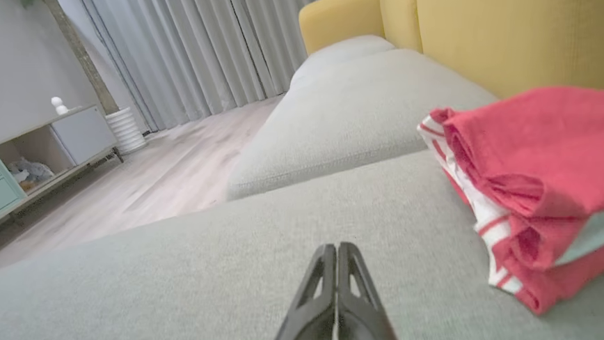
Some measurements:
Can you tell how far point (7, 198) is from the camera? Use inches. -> I'd say 80 inches.
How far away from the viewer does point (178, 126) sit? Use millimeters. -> Approximately 4017 millimeters.
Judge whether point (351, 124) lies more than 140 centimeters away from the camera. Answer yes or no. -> no
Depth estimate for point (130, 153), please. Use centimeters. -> Somewhere near 333 centimeters.
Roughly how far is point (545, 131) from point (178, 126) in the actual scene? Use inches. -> It comes to 162 inches.
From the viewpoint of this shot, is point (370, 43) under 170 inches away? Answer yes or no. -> yes
